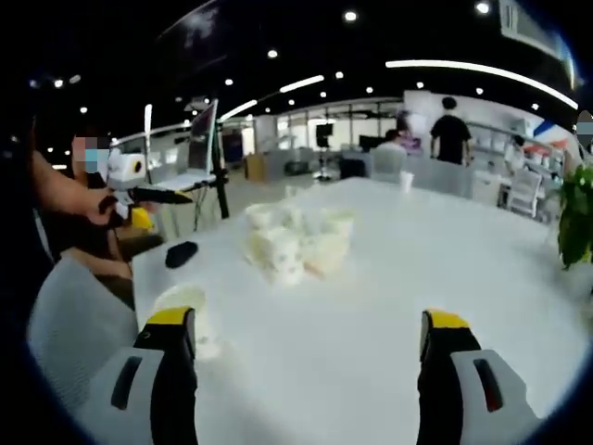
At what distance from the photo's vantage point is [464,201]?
697mm

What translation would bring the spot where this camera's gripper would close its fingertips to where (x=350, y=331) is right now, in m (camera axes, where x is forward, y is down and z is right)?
(0.094, 0.082, 0.047)

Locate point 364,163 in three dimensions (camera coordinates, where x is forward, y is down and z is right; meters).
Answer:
(3.972, -1.341, 1.277)

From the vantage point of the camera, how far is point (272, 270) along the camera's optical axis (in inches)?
12.32

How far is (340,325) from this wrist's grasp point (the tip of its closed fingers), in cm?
13.6

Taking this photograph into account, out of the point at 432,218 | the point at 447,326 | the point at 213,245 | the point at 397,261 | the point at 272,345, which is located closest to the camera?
the point at 447,326

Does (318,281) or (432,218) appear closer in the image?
(318,281)

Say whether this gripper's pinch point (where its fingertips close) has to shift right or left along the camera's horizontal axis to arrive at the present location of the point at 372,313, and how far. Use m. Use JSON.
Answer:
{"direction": "right", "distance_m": 0.082}

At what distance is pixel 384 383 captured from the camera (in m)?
0.15

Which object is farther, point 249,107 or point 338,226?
point 249,107

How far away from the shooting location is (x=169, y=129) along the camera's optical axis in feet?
13.62

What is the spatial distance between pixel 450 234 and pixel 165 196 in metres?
0.70

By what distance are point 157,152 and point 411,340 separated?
20.792 ft

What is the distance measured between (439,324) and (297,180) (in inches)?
201.06

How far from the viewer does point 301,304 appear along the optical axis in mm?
275

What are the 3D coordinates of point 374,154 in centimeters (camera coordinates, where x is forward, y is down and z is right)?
(207.0, -82.5, 80.1)

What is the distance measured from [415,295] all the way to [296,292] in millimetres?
193

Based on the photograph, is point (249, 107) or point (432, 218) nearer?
point (432, 218)

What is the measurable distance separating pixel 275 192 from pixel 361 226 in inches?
146.03

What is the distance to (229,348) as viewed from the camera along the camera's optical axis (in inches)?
7.84

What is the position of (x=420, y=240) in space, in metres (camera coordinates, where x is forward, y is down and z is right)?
(0.421, 0.037, 0.280)

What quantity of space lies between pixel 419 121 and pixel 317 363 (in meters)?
3.20

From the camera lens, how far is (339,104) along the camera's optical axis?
4.96 metres

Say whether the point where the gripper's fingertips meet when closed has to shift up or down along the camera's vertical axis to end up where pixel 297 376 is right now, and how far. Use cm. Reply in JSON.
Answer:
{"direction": "down", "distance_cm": 11.0}

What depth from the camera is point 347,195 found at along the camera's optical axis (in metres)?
0.81

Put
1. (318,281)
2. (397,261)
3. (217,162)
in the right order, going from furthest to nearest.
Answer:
(217,162)
(397,261)
(318,281)

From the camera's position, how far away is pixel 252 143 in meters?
5.29
